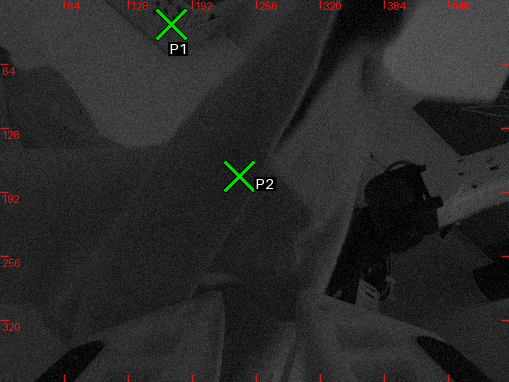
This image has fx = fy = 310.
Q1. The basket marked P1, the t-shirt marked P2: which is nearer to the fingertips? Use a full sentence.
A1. Looking at the basket marked P1 and the t-shirt marked P2, the one closer to the robot's fingers is the t-shirt.

